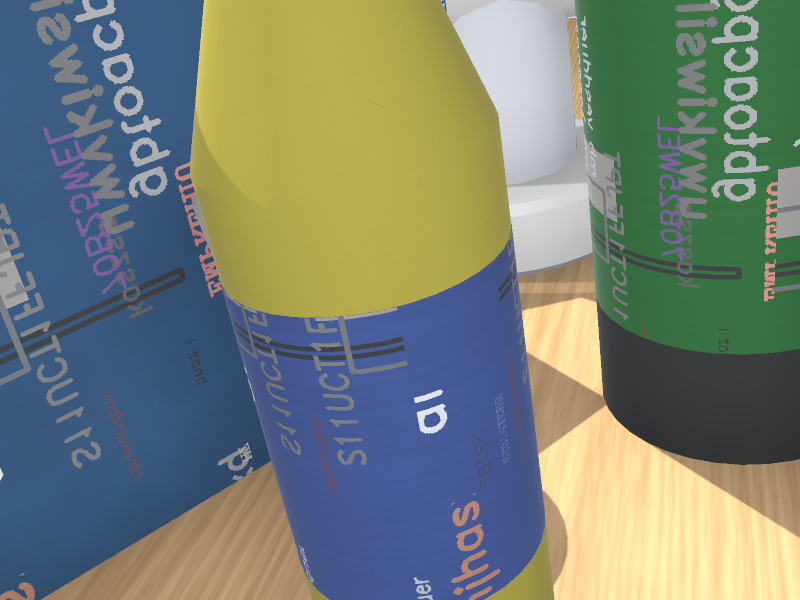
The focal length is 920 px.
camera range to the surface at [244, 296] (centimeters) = 17.0
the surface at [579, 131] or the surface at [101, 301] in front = surface at [101, 301]
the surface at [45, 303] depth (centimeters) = 25.4
